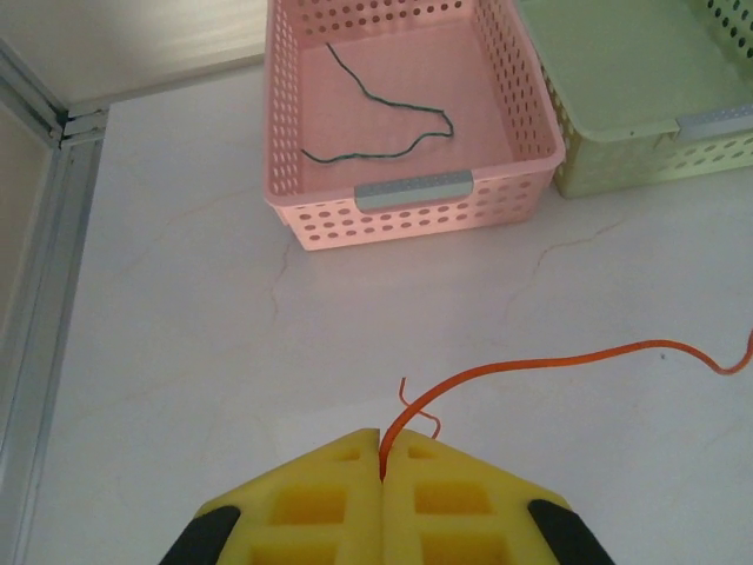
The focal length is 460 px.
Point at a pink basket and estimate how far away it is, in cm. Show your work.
Location: (354, 218)
Endpoints: (265, 125), (558, 125)
Span in the image = 558 - 265 = 293 px
Actual span ≈ 21.4 cm
Depth = focal length × actual span / span in the image = 460 × 21.4 / 293 = 33.6 cm
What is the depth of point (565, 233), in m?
0.371
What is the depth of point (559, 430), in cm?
30.5
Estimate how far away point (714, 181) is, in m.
0.375
